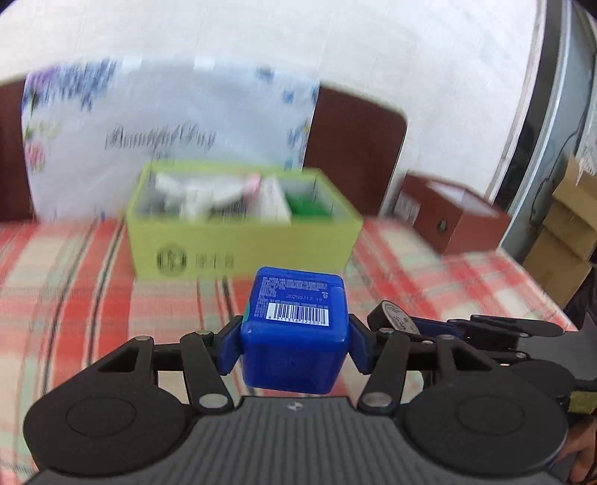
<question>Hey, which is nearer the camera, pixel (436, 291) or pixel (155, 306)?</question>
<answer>pixel (155, 306)</answer>
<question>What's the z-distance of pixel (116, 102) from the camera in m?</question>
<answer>approx. 0.291 m</answer>
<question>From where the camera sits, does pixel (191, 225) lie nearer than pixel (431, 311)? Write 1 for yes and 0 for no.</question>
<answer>1</answer>
